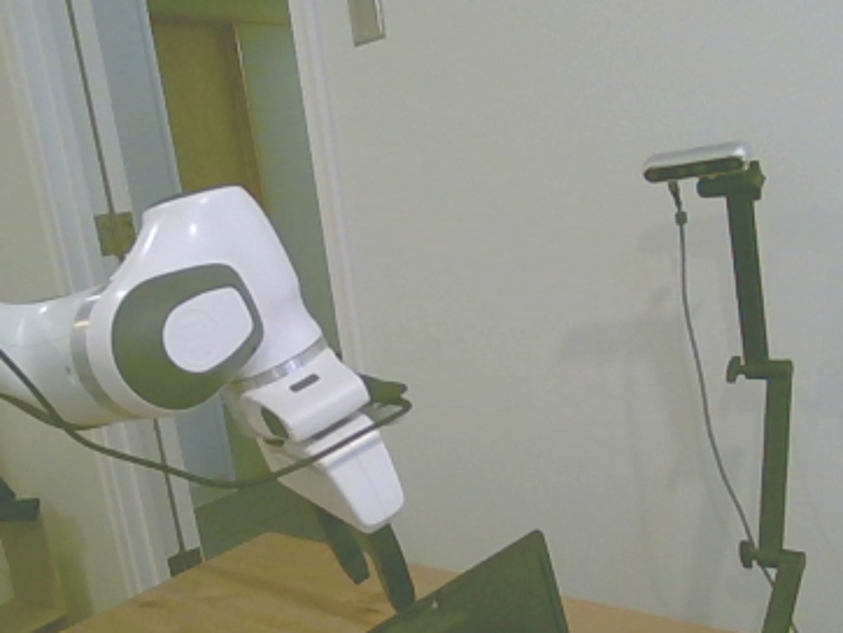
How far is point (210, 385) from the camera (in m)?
0.588
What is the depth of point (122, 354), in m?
0.558
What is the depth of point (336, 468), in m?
0.623
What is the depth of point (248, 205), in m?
0.636
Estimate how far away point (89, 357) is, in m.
0.577
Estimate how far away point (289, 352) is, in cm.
65.2
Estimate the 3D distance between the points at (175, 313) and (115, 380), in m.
0.057
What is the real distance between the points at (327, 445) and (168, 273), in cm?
15.3
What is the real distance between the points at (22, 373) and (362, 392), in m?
0.232
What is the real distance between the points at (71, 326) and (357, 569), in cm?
32.5
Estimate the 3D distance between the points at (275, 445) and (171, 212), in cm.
18.5
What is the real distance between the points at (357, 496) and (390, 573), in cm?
10.0
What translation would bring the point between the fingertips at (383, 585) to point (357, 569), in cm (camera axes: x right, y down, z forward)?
-2.3, -0.9, 3.2
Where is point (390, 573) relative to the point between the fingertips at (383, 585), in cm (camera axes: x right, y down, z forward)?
0.7, -1.9, -6.0
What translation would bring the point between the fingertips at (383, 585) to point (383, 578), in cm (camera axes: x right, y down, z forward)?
0.2, -1.6, -6.2
